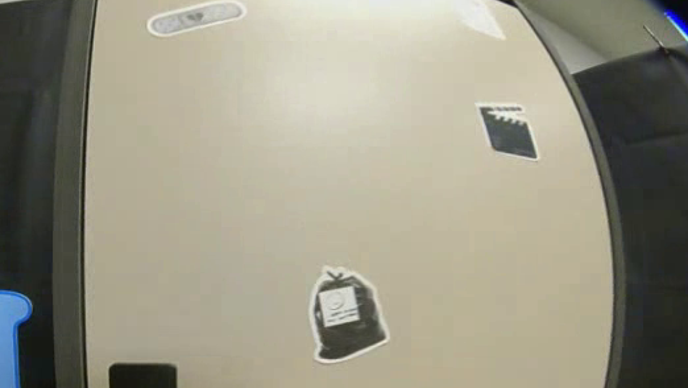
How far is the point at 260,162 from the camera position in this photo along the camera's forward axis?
249 mm

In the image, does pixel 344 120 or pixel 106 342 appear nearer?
pixel 106 342

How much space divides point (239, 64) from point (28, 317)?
1.760 feet

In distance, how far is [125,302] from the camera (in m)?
0.198

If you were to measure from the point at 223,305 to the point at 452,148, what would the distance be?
0.192m

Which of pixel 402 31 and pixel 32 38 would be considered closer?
pixel 402 31

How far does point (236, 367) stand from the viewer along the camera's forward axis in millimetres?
205

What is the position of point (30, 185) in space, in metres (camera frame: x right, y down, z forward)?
(-0.466, -0.045, 0.546)

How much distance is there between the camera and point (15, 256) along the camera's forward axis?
504 mm

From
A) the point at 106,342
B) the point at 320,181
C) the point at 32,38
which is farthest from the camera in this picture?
the point at 32,38

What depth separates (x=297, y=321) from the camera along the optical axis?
8.81 inches

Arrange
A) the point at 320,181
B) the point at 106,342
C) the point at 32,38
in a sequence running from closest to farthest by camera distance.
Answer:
the point at 106,342 → the point at 320,181 → the point at 32,38

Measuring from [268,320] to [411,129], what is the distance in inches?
6.62

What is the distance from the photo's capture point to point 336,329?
0.229m

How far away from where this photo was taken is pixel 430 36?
0.330 metres

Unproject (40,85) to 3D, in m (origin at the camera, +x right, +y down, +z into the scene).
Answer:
(-0.474, -0.257, 0.599)

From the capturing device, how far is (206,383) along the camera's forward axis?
0.197 metres

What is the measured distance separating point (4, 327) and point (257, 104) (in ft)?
1.832

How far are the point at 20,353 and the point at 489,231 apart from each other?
640 millimetres

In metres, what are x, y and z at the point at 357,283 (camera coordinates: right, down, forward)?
(0.008, 0.056, 0.241)

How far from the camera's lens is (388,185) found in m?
0.268

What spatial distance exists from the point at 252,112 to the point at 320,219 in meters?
0.084

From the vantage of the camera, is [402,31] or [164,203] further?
[402,31]
